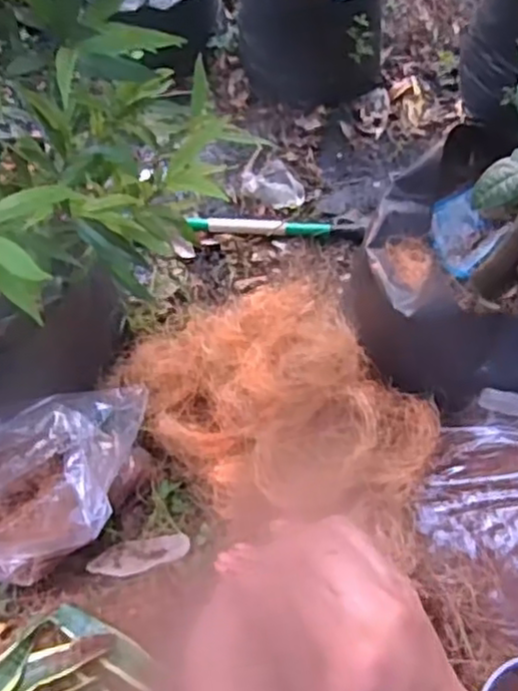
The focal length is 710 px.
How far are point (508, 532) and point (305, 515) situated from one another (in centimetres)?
22.4

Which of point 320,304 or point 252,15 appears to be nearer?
point 320,304

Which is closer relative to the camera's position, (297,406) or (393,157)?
(297,406)

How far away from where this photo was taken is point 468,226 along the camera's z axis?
87.6 cm

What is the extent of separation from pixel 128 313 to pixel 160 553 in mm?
345

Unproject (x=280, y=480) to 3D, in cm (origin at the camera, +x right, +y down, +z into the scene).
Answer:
(2.3, 14.5, 76.5)

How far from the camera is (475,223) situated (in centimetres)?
88.5

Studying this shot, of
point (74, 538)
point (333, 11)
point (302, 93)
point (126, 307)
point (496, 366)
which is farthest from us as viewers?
point (302, 93)

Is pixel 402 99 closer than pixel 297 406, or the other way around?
pixel 297 406

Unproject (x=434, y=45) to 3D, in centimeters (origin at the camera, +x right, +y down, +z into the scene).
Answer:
(34.6, -59.1, 137.9)

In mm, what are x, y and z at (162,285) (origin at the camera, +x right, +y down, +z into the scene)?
(-146, -92, 1082)

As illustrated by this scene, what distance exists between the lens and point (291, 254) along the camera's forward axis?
111.6 cm

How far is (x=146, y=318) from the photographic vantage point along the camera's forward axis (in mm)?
1029

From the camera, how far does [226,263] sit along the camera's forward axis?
111.8 centimetres

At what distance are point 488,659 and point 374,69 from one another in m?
1.01

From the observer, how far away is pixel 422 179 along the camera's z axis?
818mm

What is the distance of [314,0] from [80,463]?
2.692 ft

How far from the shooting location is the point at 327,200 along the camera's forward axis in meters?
1.19

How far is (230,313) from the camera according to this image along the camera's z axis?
92.2 cm

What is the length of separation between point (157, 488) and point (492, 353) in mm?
441

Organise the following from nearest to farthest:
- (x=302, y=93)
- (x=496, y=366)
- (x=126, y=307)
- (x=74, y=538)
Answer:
(x=496, y=366)
(x=74, y=538)
(x=126, y=307)
(x=302, y=93)

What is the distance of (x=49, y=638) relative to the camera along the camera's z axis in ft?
2.67

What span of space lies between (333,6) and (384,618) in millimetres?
1083
